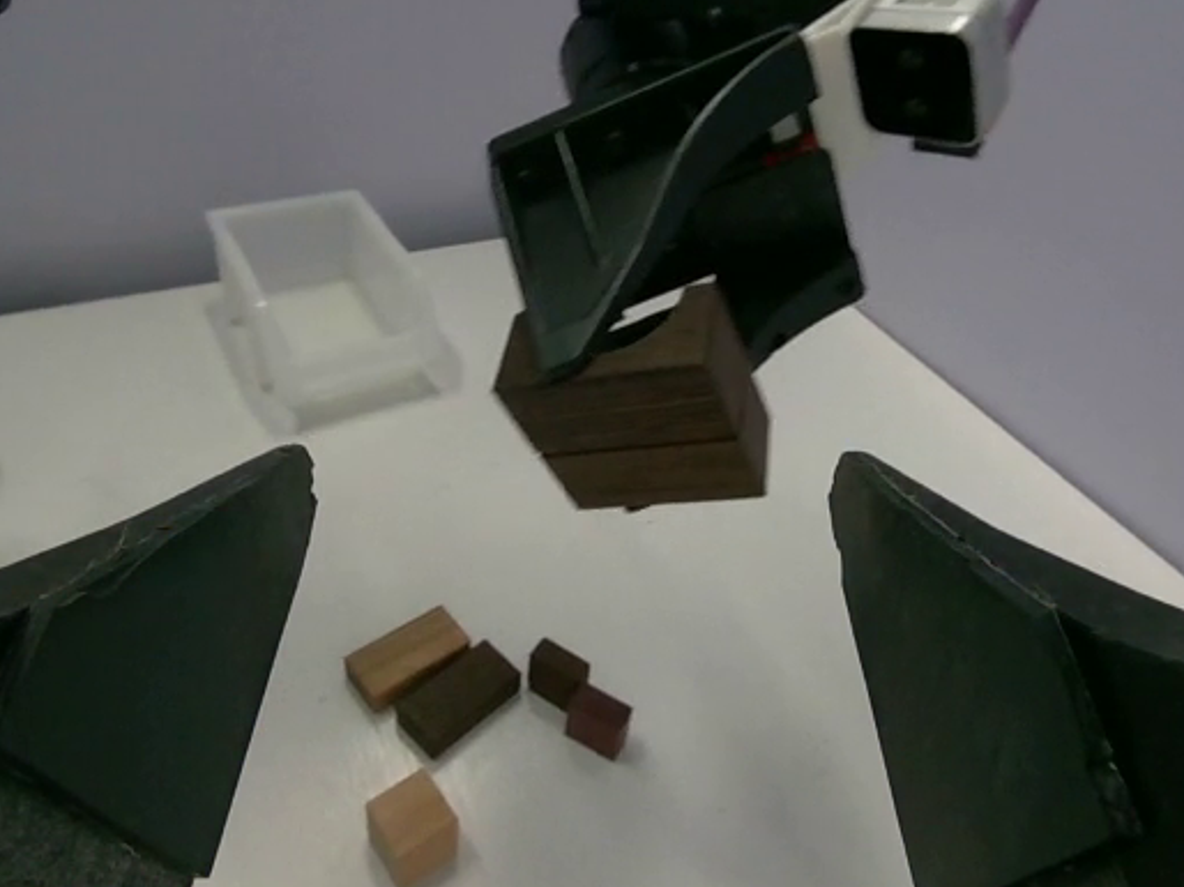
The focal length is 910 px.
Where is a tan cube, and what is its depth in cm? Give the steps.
Position in the image: (411, 828)
Edge pixels: (388, 788), (440, 875)
Size in the image = √((440 − 388)² + (875 − 788)²) = 101 px
True size ≈ 4.4 cm
Depth = focal length × true size ÷ size in the image = 910 × 4.4 ÷ 101 = 39.6 cm
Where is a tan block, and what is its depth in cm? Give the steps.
Position in the image: (408, 657)
Edge pixels: (357, 689), (454, 619)
Size in the image = √((454 − 357)² + (689 − 619)²) = 120 px
True size ≈ 6.0 cm
Depth = focal length × true size ÷ size in the image = 910 × 6.0 ÷ 120 = 45.5 cm
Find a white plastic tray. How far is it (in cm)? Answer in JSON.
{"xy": [321, 307], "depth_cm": 72.9}
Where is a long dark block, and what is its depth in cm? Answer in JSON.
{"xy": [459, 696], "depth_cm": 45.0}
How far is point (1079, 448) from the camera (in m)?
0.657
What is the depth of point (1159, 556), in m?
0.612
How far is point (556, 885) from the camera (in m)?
0.395
